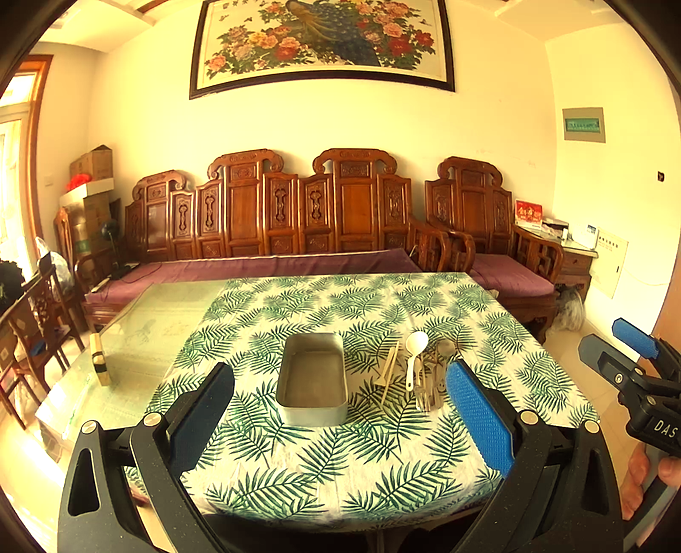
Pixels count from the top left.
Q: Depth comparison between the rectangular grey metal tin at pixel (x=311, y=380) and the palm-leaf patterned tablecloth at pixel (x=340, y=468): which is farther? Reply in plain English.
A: It's the rectangular grey metal tin.
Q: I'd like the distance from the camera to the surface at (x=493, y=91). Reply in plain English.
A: The camera is 1.24 metres from the surface at (x=493, y=91).
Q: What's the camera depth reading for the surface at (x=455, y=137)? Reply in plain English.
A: Somewhere near 1.41 metres.
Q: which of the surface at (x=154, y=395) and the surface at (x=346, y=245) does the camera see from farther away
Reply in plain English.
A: The surface at (x=346, y=245) is further away.
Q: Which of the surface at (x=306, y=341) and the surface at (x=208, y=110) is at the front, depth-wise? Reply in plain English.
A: The surface at (x=306, y=341).
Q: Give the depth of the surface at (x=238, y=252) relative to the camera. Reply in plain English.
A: Somewhere near 1.56 metres.
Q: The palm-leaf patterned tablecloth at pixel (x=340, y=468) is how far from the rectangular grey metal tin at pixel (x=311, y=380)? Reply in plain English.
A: Close to 0.21 metres.
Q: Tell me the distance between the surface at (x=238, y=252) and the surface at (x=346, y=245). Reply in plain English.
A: Somewhere around 0.68 metres.
